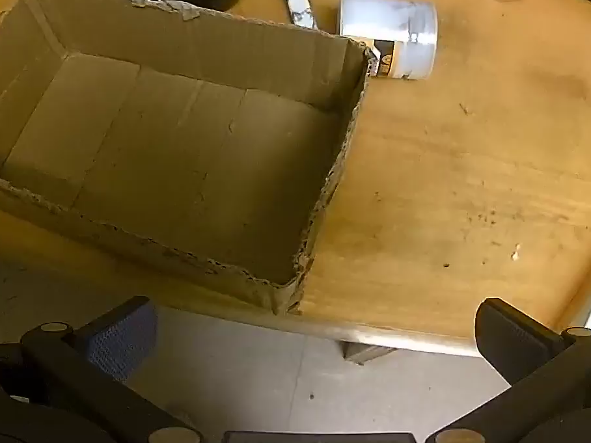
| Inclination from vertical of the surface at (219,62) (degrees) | 3 |
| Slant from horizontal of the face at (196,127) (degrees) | 2 |
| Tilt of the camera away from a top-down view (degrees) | 19 |
